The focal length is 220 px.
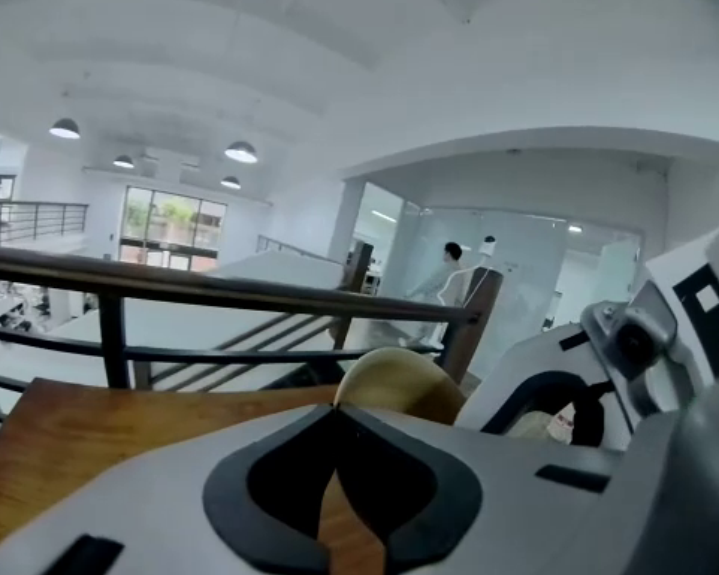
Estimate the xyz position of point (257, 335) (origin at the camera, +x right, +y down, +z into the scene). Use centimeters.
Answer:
(-100.3, 47.9, 206.6)

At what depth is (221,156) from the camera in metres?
4.85

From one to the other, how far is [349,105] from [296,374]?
369.6 centimetres

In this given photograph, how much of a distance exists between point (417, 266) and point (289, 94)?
12.505 feet

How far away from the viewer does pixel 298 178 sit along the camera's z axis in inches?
163.23

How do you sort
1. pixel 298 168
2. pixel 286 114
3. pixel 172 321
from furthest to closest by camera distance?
pixel 298 168, pixel 286 114, pixel 172 321

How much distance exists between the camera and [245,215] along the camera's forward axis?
19.604ft

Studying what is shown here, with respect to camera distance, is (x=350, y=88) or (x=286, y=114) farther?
(x=286, y=114)

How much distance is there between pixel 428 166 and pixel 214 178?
18.214 ft

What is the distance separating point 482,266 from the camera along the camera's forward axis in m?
1.33

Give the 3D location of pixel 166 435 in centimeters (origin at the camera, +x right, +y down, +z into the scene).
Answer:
(-38.4, 30.6, 30.9)

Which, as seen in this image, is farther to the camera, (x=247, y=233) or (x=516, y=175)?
(x=247, y=233)

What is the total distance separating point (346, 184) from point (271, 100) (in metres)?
2.17

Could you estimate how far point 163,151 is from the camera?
156.33 inches

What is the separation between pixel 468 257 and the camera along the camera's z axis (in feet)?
11.37

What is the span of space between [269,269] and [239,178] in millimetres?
5321

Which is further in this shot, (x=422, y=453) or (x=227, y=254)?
(x=227, y=254)

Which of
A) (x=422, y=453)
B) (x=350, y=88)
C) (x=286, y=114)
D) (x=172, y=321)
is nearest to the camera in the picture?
(x=422, y=453)

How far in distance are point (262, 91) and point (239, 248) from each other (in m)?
4.38

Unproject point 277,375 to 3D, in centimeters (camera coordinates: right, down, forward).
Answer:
(-86.3, 94.7, 220.0)

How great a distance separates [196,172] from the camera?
189.33 inches

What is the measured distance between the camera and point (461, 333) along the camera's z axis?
1.33 metres

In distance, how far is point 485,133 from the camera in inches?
51.02
